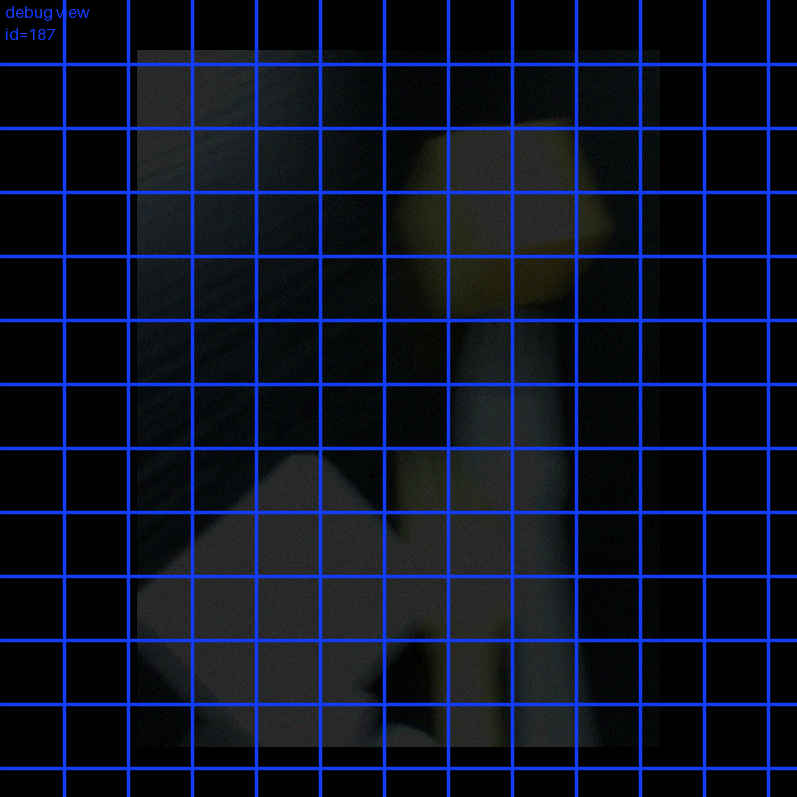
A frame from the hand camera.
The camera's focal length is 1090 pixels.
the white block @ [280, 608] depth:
9.2 inches
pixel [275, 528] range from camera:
9.5 inches
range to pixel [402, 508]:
11.0 inches
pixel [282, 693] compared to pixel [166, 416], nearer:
Pixel [282, 693]
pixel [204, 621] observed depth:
9.0 inches
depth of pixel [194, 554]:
9.3 inches
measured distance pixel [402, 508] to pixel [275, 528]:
1.9 inches
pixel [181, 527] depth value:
10.2 inches
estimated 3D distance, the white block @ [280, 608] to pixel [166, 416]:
2.4 inches
